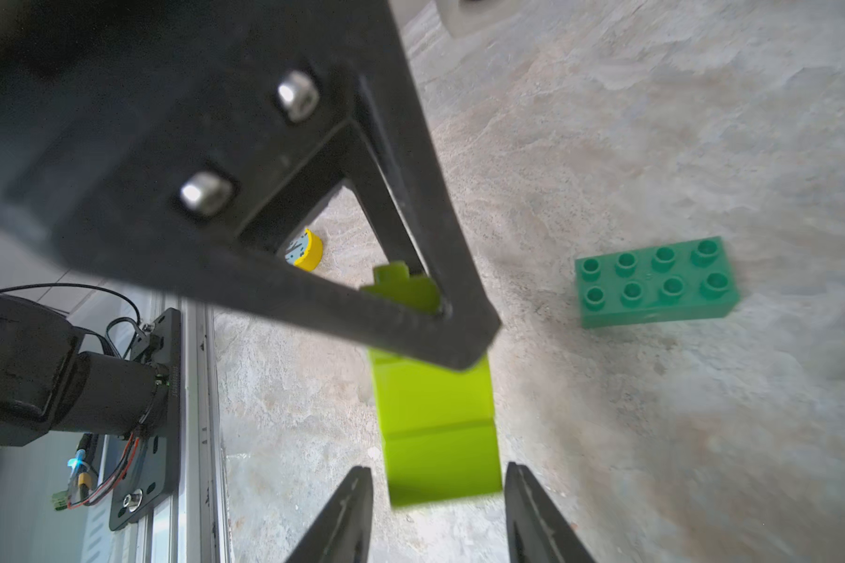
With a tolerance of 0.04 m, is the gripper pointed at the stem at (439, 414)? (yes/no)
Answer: yes
